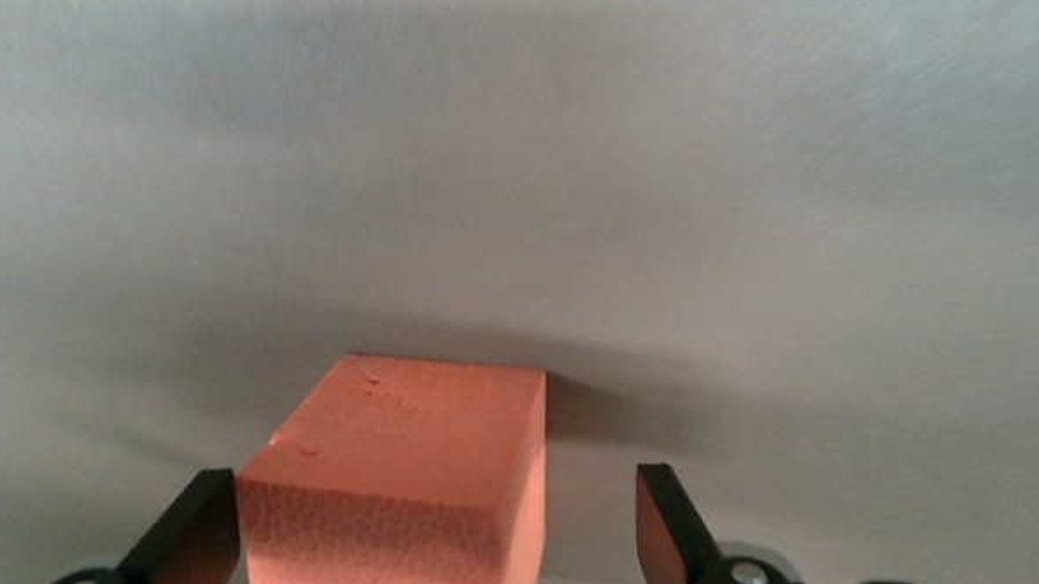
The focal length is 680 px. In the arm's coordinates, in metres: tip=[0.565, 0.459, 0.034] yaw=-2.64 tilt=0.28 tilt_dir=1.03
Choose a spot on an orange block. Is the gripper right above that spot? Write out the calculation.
Orange block: at (391, 507)
Where the gripper would land: (438, 477)
Error right in the picture ≈ 0.000 m
Error up in the picture ≈ 0.013 m (measured in the arm's xy plane; from this camera angle, the point appears below the landing spot)
Picture right, in the arm's axes = (cos(yaw), sin(yaw)) = (cos(-2.64), sin(-2.64)) = (-0.877, -0.481)
Picture up, in the arm's axes = (-sin(yaw), cos(yaw)) = (0.481, -0.877)
Move = error right × picture right + error up × picture up = 0.000 × (-0.877, -0.481) + 0.013 × (0.481, -0.877) = (0.006, -0.011) m
Goal = tip + move = (0.565, 0.459) + (0.006, -0.011) = (0.571, 0.448) m
Length of the move = √(0.006² + (-0.011)²) = 0.013 m
Lined up (within 0.02 m)? 0.013 < 0.02, so yes
